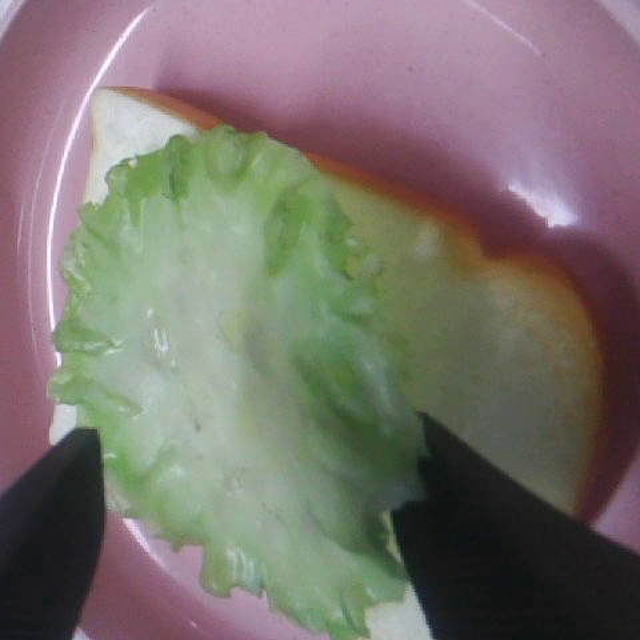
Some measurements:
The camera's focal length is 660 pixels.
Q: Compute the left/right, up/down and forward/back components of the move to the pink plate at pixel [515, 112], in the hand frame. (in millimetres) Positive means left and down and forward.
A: -53, -59, 28
